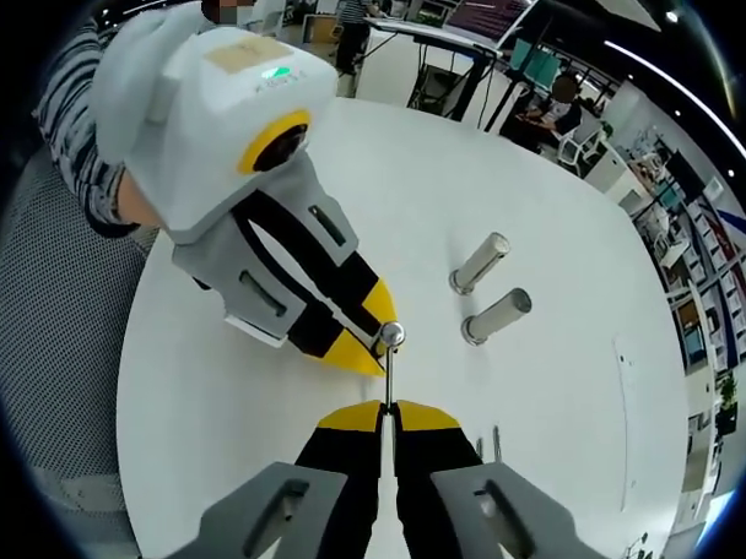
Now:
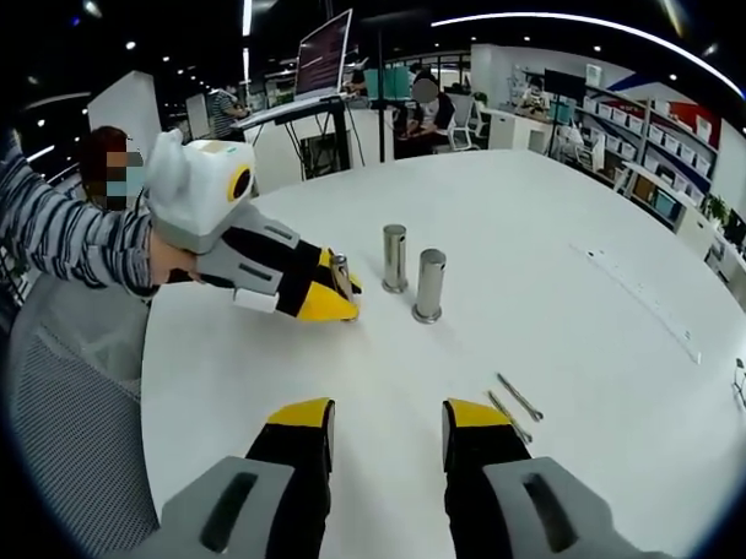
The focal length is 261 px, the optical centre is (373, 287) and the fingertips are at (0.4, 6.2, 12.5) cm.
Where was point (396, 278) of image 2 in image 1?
[469, 281]
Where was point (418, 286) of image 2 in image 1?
[486, 308]
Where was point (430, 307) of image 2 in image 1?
[482, 331]
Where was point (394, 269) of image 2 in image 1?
[473, 272]
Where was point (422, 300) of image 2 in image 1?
[480, 322]
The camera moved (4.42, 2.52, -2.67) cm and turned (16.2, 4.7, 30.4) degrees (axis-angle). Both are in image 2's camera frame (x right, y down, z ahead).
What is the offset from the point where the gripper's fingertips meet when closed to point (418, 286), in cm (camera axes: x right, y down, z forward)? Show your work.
Same point in image 1: (486, 308)
Lens distortion: too large to triangulate
Depth ≈ 20.9 cm
Right of the camera = (x - centre x) × depth / focal length = (418 - 373) × 20.9 / 261 = 3.6 cm
Down from the camera = (y - centre y) × depth / focal length = (286 - 287) × 20.9 / 261 = -0.1 cm
From the fingertips = (right, down, depth) - fingertips = (3.6, -0.1, 20.9) - (0.4, 6.2, 12.5) = (3.2, -6.3, 8.4) cm
If I closed now, would that point be between the fingertips? no
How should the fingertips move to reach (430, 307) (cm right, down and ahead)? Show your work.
Same point in image 1: (482, 331)
Lens distortion: too large to triangulate
Depth ≈ 21.1 cm
Right of the camera = (x - centre x) × depth / focal length = (430 - 373) × 21.1 / 261 = 4.6 cm
Down from the camera = (y - centre y) × depth / focal length = (307 - 287) × 21.1 / 261 = 1.6 cm
From the fingertips = (right, down, depth) - fingertips = (4.6, 1.6, 21.1) - (0.4, 6.2, 12.5) = (4.2, -4.6, 8.6) cm
If I closed now, would that point be between the fingertips? no
